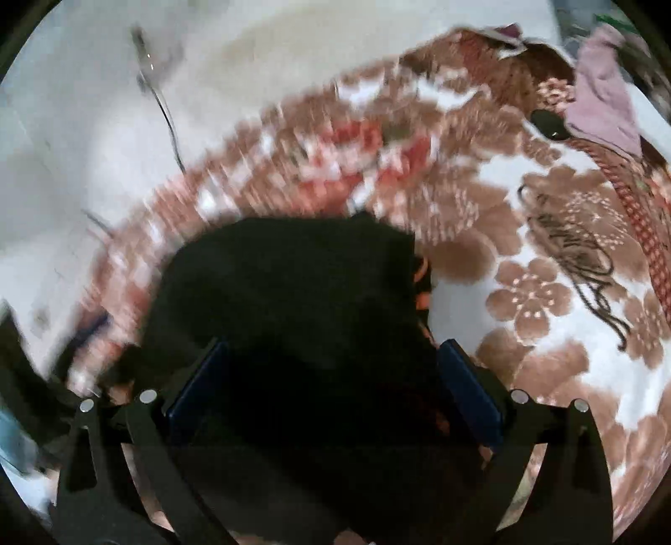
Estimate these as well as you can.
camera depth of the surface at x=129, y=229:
0.818 m
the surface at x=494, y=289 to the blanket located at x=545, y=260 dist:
0.070 m
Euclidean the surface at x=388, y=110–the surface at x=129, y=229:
1.053 m
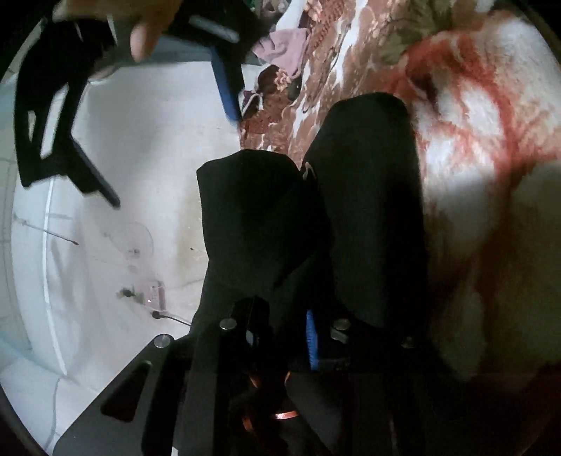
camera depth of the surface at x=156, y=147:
0.799 m
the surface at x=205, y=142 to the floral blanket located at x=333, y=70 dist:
0.745 m
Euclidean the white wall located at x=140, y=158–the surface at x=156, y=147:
0.095 m
